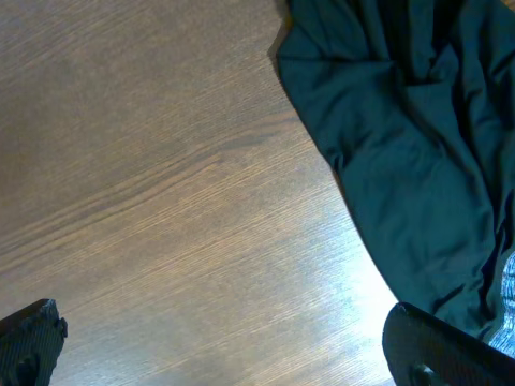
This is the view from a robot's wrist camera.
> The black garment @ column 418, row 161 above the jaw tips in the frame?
Yes.
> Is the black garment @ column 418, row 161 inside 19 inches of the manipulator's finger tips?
Yes.
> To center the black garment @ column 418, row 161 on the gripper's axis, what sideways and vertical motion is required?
7.4 inches to the right and 1.6 inches down.
